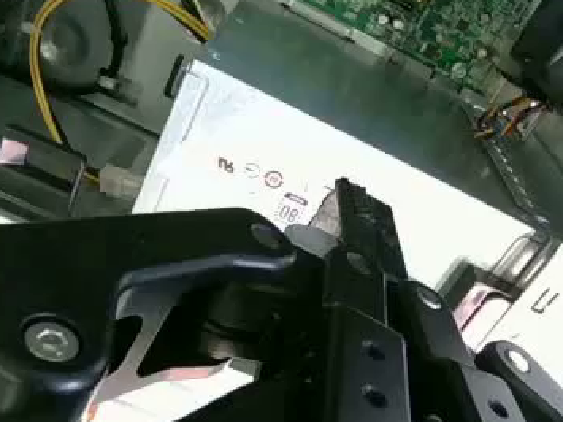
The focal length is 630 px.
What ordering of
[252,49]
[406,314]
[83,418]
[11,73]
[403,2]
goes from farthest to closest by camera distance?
[11,73]
[403,2]
[252,49]
[406,314]
[83,418]

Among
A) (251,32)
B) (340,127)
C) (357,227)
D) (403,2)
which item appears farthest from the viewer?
(403,2)

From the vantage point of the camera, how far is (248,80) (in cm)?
21.2

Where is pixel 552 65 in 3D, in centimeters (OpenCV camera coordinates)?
(10.8, -5.8, 25.1)

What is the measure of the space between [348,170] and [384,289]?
0.107m

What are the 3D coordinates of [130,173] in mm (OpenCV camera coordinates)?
(-70, -17, 298)

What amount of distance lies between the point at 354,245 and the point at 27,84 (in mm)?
286

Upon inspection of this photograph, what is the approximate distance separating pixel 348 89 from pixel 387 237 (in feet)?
0.440

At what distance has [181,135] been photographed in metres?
0.216

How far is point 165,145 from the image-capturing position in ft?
0.717

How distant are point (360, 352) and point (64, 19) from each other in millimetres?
317

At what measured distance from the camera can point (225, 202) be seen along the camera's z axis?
22.7 cm

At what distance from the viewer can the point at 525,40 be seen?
10.72 inches

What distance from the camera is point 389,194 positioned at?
0.221 m

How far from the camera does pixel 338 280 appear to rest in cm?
11.0

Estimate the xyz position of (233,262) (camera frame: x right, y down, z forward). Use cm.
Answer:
(-0.8, 0.9, 10.3)

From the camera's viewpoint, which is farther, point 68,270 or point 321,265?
point 321,265

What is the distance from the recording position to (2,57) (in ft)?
1.152

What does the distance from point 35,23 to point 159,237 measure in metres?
0.235

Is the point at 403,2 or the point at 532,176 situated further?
the point at 403,2

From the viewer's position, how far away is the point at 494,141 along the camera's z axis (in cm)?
29.8

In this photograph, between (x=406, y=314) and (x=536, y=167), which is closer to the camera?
(x=406, y=314)
